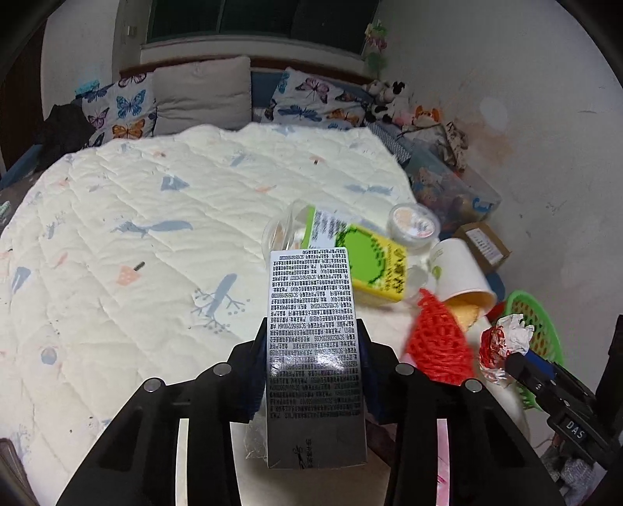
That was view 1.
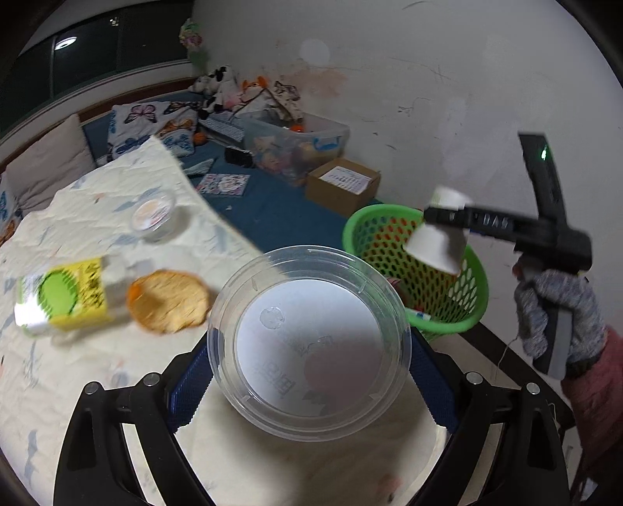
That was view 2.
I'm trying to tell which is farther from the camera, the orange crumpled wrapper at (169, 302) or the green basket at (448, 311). the green basket
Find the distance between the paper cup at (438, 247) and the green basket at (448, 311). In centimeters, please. 25.2cm
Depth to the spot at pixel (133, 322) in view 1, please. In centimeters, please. 16.1cm
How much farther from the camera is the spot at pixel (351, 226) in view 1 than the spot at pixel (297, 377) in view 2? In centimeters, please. 8.9cm
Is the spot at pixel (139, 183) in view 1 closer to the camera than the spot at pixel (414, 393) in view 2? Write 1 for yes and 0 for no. 0
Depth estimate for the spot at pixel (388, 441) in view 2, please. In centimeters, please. 14.1cm
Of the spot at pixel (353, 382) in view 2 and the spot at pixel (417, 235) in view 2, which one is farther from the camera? the spot at pixel (417, 235) in view 2
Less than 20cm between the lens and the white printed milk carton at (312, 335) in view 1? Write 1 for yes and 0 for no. 1
